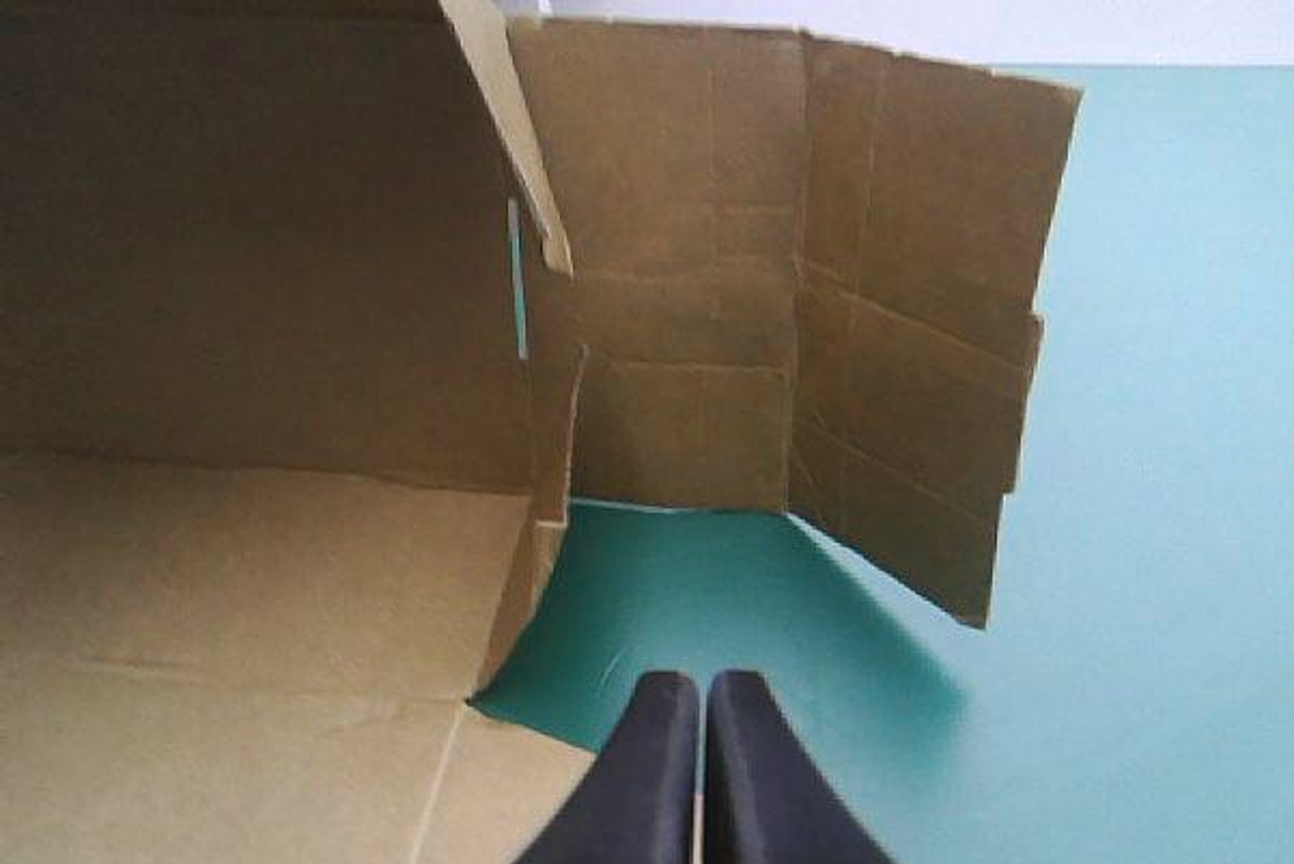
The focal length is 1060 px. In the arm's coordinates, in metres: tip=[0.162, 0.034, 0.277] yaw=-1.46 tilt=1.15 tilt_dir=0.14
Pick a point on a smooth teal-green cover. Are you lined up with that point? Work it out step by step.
Smooth teal-green cover: pixel (1127, 776)
Going straight down, the gripper lands: below the image
Gap right in the image ≈ 0.125 m
Gap up in the image ≈ 0.108 m
Image right, in the arm's axes = (cos(yaw), sin(yaw)) = (cos(-1.46), sin(-1.46)) = (0.111, -0.994)
Image up, in the arm's axes = (-sin(yaw), cos(yaw)) = (0.994, 0.111)
Move = gap right × image right + gap up × image up = 0.125 × (0.111, -0.994) + 0.108 × (0.994, 0.111) = (0.121, -0.112) m
New position = tip + move = (0.162, 0.034) + (0.121, -0.112) = (0.283, -0.078) m
Distance to move = √(0.121² + (-0.112)²) = 0.165 m
Lined up (within 0.02 m)? 0.165 ≥ 0.02, so no
